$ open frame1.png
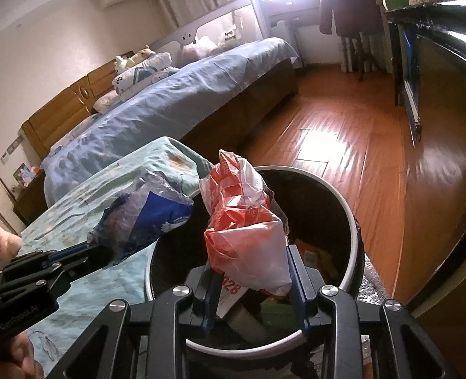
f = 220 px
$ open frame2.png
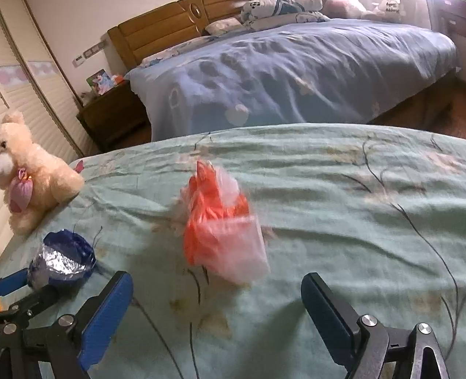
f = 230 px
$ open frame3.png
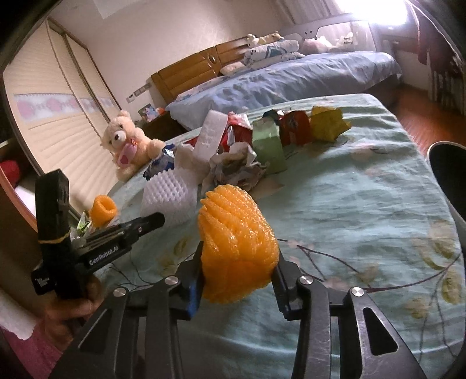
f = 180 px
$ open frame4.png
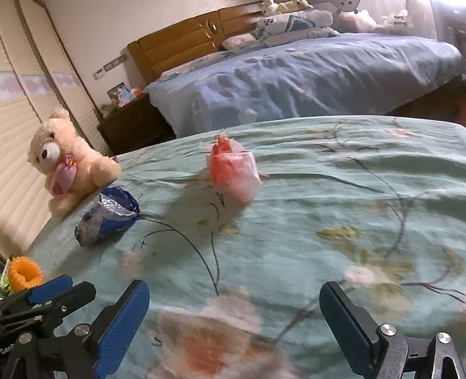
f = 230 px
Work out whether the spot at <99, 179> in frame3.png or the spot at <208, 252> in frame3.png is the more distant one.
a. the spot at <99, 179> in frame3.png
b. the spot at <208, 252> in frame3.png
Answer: a. the spot at <99, 179> in frame3.png
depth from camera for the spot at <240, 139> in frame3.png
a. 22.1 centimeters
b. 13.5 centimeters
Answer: a. 22.1 centimeters
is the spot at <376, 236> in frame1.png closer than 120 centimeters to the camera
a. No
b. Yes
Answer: b. Yes
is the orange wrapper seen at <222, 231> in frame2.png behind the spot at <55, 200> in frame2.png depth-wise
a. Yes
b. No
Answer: b. No
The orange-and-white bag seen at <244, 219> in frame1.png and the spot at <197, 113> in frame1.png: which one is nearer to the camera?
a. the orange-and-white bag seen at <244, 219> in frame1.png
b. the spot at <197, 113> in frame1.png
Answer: a. the orange-and-white bag seen at <244, 219> in frame1.png
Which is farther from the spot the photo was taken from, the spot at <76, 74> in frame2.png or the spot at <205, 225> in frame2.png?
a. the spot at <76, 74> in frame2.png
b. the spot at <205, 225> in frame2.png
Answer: a. the spot at <76, 74> in frame2.png
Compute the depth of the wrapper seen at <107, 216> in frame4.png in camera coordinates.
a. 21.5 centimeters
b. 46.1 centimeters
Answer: a. 21.5 centimeters
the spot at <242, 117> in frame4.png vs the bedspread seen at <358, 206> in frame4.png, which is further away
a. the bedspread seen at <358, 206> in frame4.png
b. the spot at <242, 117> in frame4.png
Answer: b. the spot at <242, 117> in frame4.png
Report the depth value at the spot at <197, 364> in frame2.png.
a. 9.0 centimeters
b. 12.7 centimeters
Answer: a. 9.0 centimeters
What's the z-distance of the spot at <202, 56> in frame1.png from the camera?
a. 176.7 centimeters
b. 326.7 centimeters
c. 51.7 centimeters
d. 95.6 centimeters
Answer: a. 176.7 centimeters
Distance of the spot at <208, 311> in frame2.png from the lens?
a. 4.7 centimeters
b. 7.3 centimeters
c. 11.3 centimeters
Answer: c. 11.3 centimeters
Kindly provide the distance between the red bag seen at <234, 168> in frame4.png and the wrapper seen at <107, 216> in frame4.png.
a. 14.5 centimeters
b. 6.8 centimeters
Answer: a. 14.5 centimeters
